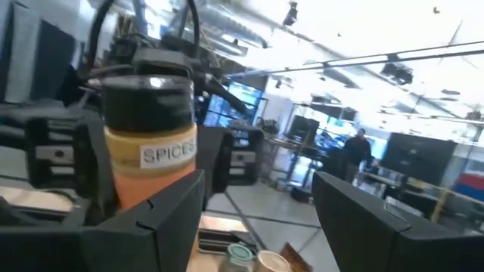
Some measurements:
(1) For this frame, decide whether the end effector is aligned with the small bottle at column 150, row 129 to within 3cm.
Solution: no
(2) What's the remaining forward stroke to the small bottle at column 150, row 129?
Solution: 0.5in
